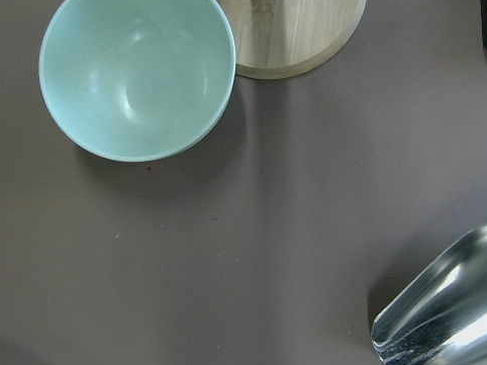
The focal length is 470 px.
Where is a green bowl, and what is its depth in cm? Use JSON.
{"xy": [137, 63], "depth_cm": 35.9}
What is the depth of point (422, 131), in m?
0.353
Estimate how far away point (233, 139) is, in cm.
36.3
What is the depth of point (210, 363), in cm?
35.3
